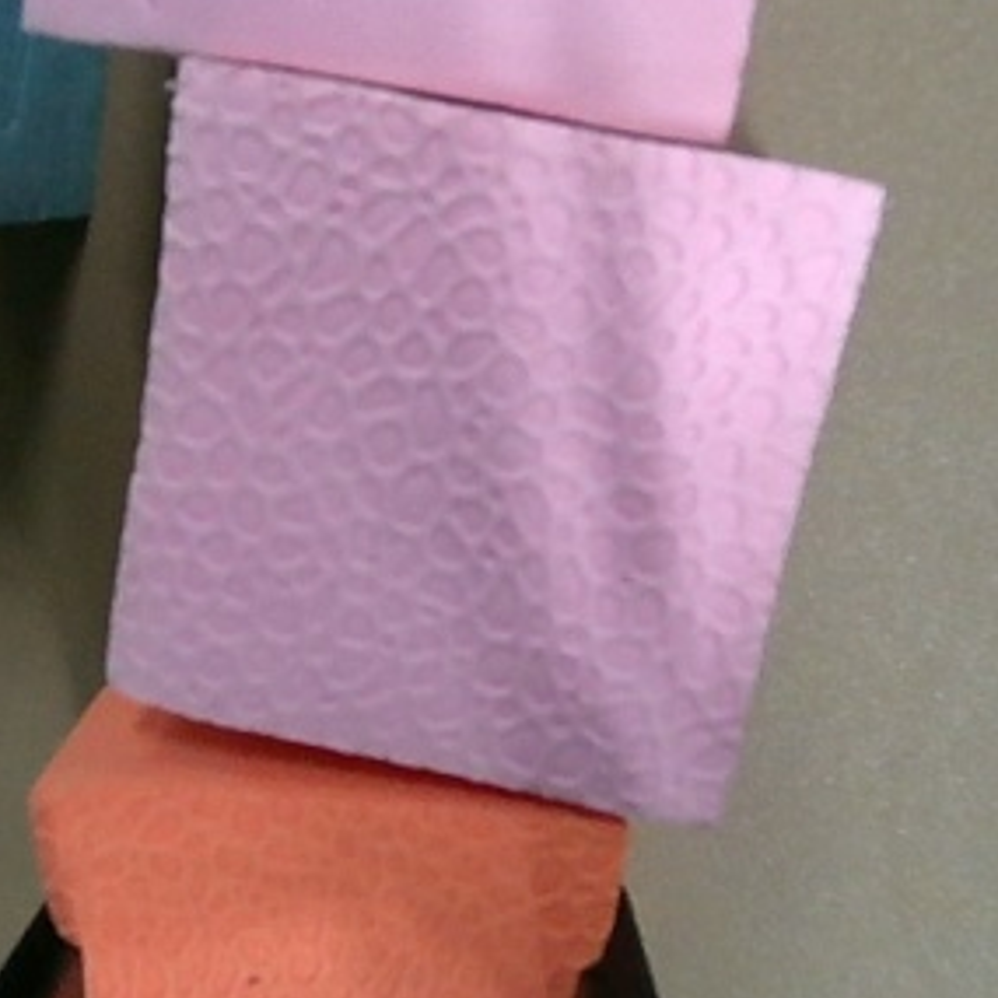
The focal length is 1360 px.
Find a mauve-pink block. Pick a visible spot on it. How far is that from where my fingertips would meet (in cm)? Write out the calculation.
Where the fingertips would meet: pixel (342, 994), depth ≈ 16.4 cm
Mauve-pink block: pixel (491, 379), depth ≈ 11.7 cm
Forward = object depth - fingertip depth = 11.7 - 16.4 = -4.7 cm
Right of the fingertips ≈ 1.6 cm
Down from the fingertips ≈ -7.1 cm
Distance = sqrt(forward^2 + right^2 + down^2) = sqrt((-4.7)^2 + 1.6^2 + (-7.1)^2) = 8.7 cm
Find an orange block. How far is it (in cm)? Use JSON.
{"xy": [334, 947], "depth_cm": 13.1}
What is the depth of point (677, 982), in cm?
19.9
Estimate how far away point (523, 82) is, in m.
0.114
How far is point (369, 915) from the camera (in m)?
0.130
